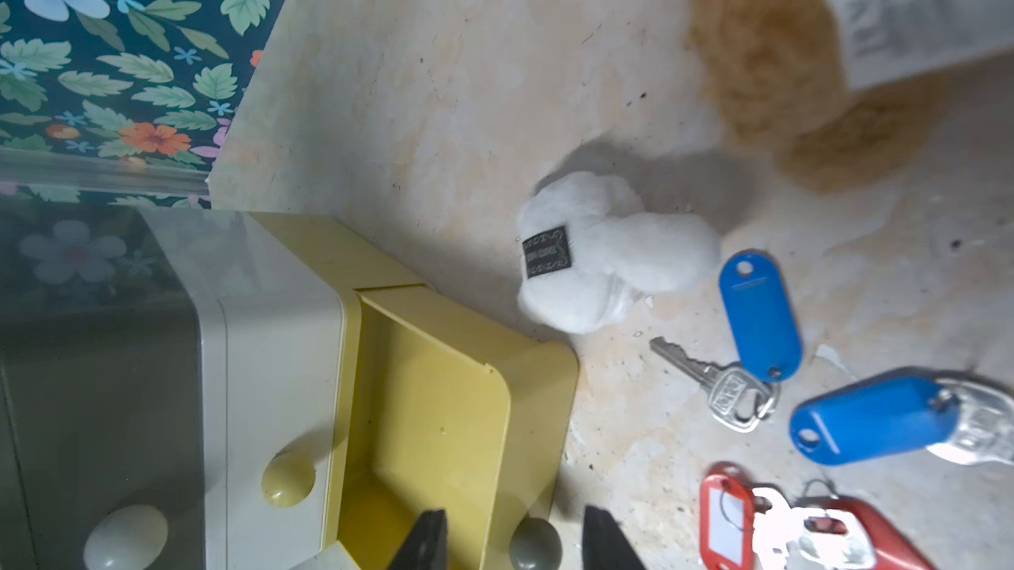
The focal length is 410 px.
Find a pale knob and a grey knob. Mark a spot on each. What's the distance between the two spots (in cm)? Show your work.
Pale knob: at (127, 538), depth ~ 18.7 cm
Grey knob: at (534, 548), depth ~ 21.2 cm
Offset across the image ~ 19.0 cm
Depth offset = 21.2 - 18.7 = 2.5 cm
Distance = sqrt(offset across the image**2 + depth offset**2) = sqrt(19.0**2 + 2.5**2) = 19.2 cm
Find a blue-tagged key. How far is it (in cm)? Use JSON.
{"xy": [889, 414], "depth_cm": 14.0}
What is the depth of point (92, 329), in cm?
17.1
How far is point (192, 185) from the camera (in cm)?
75.2
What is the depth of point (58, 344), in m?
0.162
